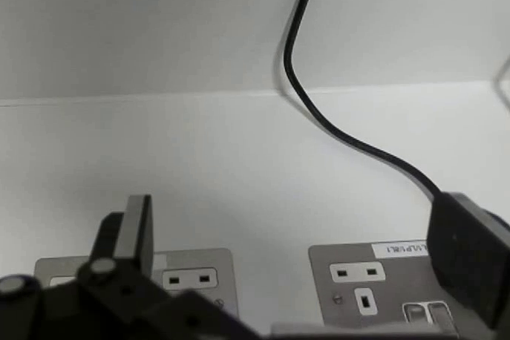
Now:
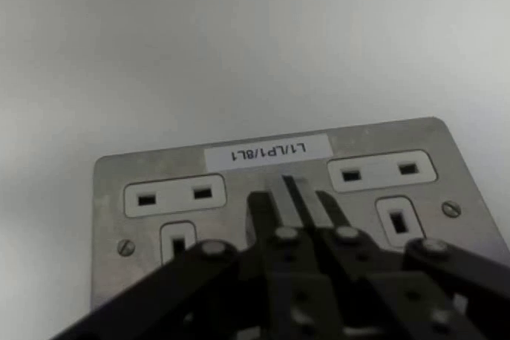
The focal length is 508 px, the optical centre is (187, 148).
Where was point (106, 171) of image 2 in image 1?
[42, 267]
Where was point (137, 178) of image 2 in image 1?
[59, 273]
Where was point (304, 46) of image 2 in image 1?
[167, 194]
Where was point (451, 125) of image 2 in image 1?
[234, 254]
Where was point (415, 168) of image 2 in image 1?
[208, 278]
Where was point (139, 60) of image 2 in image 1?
[69, 194]
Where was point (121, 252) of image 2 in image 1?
hidden
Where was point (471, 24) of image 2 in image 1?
[263, 189]
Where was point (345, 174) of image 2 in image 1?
[171, 279]
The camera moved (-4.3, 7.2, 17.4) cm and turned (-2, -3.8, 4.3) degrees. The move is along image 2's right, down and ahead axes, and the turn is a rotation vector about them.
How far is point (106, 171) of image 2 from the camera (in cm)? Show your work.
Match in image 1: (42, 267)
Lens distortion: small
With the camera's turn undone = (42, 267) rotated by (2, 3.8, -4.3) degrees = (87, 256)
Shift in y = 256 − 171 = 85 px
Pixels from centre = 256 − 148 = 108 px
Depth = (focal length × move down − pixels from centre × move ahead) / shift = (508 × 7.2 − 108 × 17.4) / 85 = (3657.6 − 1879.2) / 85 = 1778.4 / 85 = 20.9 cm
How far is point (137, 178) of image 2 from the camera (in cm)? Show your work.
Match in image 1: (59, 273)
Lens distortion: small
With the camera's turn undone = (59, 273) rotated by (2, 3.8, -4.3) degrees = (104, 261)
Shift in y = 261 − 178 = 83 px
Pixels from centre = 261 − 148 = 113 px
Depth = (focal length × move down − pixels from centre × move ahead) / shift = (508 × 7.2 − 113 × 17.4) / 83 = (3657.6 − 1966.2) / 83 = 1691.4 / 83 = 20.4 cm
